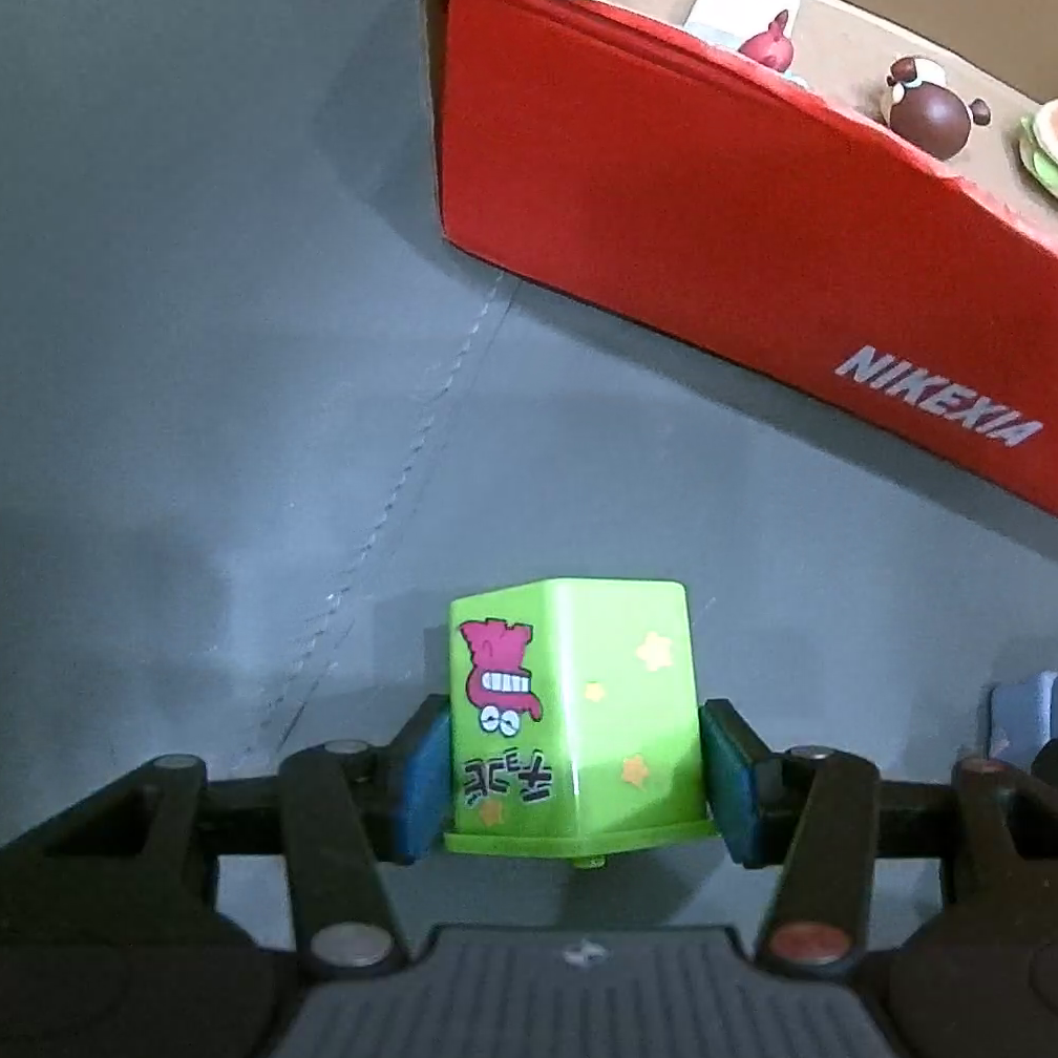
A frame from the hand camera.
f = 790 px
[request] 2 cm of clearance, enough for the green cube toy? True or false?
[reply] false
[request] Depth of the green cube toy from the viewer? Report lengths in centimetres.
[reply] 12.4 cm
